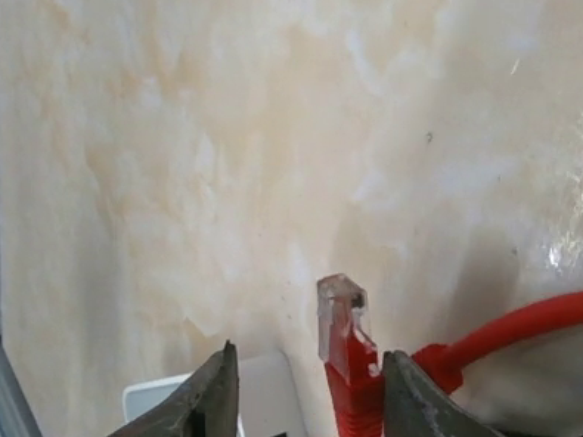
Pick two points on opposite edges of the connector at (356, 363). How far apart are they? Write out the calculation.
Actual span ≈ 1.3 cm
Opposite edges: (325, 370), (379, 358)
Span in the image = sqrt((379 - 325)^2 + (370 - 358)^2) = 55 px
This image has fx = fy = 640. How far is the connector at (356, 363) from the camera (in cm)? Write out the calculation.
Depth = focal length * actual span / span in the image = 640 * 1.3 / 55 = 15.1 cm
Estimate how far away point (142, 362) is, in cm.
31.1
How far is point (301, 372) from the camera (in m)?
0.204
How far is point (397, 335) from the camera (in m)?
0.166
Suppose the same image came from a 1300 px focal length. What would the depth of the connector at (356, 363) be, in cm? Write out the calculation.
Depth = focal length * actual span / span in the image = 1300 * 1.3 / 55 = 30.7 cm
